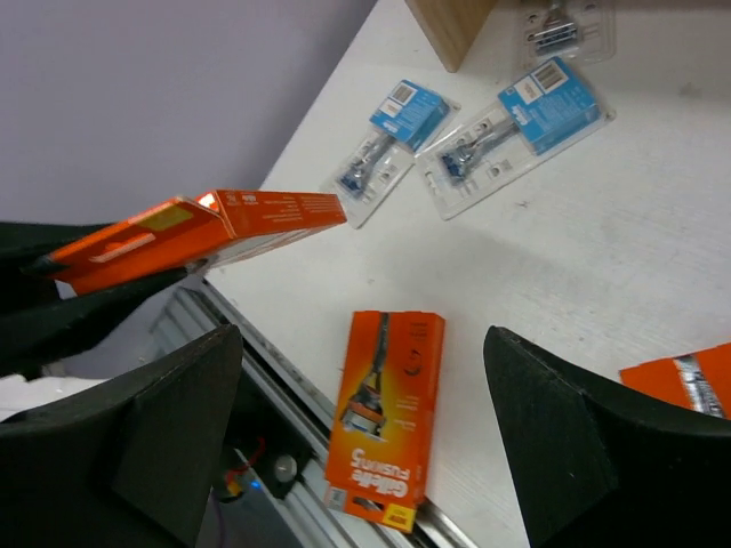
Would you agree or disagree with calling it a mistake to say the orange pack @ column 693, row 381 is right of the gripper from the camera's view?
disagree
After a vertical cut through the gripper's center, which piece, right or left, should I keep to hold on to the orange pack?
right
